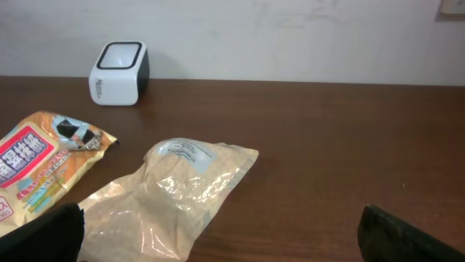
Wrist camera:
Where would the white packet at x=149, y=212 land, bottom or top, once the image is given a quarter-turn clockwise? top
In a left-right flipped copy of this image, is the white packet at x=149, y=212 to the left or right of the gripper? right
